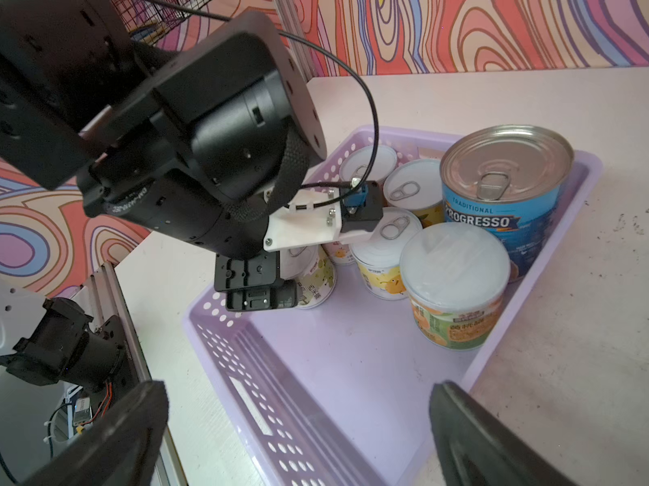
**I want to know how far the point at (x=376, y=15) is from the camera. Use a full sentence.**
The point at (x=376, y=15) has a depth from the camera of 60 cm.

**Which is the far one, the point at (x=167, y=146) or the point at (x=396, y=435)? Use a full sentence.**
Between the point at (x=167, y=146) and the point at (x=396, y=435), the object deeper in the scene is the point at (x=396, y=435).

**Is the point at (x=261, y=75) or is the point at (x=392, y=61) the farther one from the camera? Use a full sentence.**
In this photo, of the point at (x=261, y=75) and the point at (x=392, y=61), the more distant one is the point at (x=392, y=61).

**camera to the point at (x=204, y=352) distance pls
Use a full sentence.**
In camera coordinates, the point at (x=204, y=352) has a depth of 26 cm.

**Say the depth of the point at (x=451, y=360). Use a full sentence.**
The point at (x=451, y=360) lies at roughly 26 cm from the camera.

